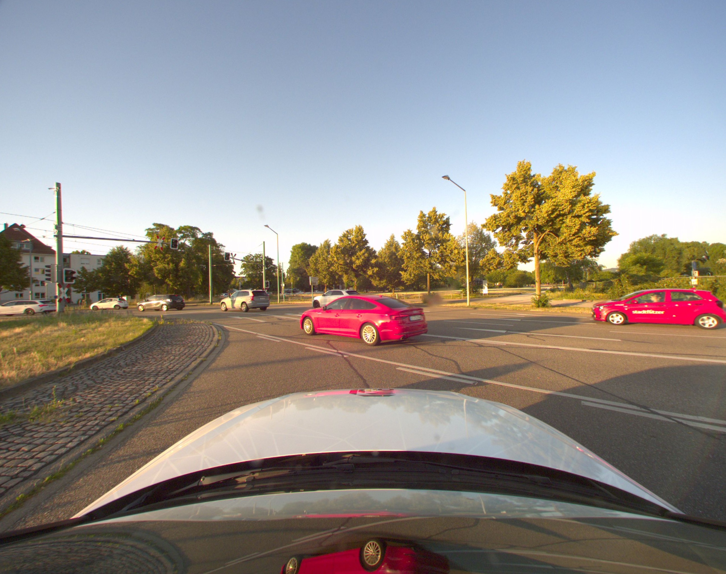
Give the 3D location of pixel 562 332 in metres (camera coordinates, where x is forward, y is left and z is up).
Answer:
(9.36, -6.70, -1.59)

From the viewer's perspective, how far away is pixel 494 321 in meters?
12.4

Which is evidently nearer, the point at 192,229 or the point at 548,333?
the point at 548,333

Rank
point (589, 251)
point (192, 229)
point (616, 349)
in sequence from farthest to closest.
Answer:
point (192, 229), point (589, 251), point (616, 349)

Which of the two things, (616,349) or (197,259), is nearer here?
(616,349)

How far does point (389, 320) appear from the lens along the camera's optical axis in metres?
7.03

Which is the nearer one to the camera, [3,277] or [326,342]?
[326,342]

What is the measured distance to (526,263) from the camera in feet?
68.3

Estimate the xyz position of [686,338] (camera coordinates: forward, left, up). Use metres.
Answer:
(7.96, -9.33, -1.54)

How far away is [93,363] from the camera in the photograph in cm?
549

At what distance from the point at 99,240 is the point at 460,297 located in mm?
32858

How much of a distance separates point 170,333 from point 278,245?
2924cm

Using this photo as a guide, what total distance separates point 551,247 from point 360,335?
16762 mm

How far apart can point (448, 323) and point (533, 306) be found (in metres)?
10.6

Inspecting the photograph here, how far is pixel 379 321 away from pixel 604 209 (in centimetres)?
1929

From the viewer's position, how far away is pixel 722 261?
5788cm

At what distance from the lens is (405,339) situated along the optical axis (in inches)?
269

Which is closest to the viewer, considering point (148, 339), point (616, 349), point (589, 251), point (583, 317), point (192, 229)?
point (616, 349)

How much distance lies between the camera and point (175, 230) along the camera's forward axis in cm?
4733

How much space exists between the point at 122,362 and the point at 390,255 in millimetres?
34616

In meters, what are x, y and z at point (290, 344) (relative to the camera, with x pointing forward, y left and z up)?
(7.63, 2.17, -1.64)

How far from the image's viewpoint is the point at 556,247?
57.4 ft

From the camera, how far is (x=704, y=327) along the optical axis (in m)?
9.98
